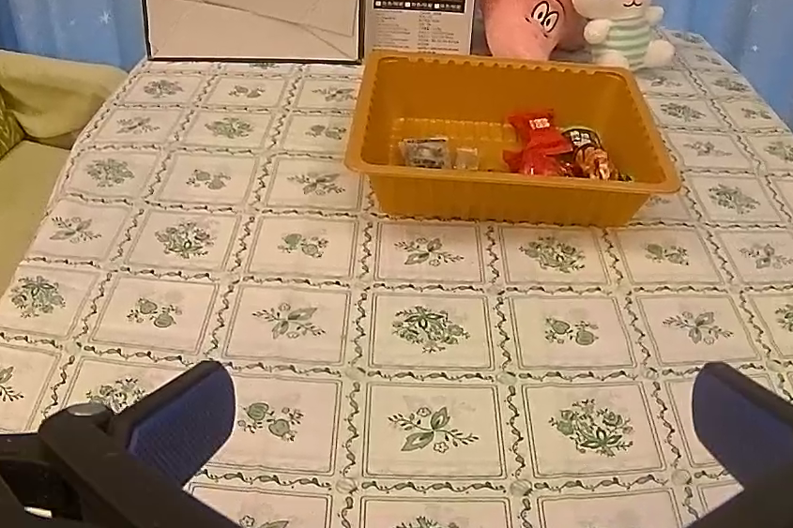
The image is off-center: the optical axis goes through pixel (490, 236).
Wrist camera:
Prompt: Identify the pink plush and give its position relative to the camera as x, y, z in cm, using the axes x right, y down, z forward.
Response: (8.2, -22.1, 83.9)

